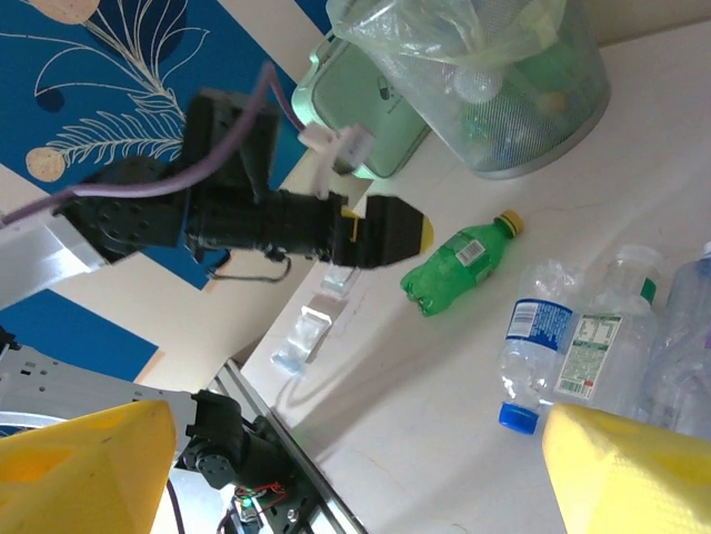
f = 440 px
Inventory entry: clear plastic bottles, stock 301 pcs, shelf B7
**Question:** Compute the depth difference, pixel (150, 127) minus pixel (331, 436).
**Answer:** Something like 16.0 cm.

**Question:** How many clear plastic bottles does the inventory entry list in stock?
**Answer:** 301 pcs

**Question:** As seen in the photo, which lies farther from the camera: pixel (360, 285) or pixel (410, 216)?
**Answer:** That's pixel (360, 285).

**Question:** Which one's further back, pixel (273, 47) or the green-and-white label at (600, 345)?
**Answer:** Pixel (273, 47) is further.

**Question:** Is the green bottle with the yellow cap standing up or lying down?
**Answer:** It is lying down on its side.

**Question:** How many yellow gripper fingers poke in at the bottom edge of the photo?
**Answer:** Two fingers

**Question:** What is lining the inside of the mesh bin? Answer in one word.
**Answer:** Bag

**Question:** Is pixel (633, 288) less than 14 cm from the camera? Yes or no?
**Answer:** No

